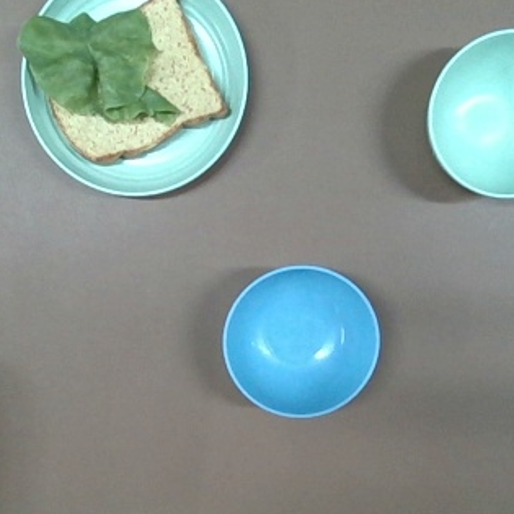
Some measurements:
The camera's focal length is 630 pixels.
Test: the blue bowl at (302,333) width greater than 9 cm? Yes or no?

Yes.

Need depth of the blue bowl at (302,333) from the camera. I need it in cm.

60.2 cm.

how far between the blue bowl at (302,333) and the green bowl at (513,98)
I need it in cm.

28.0 cm.

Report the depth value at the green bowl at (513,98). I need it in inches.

21.9 in.

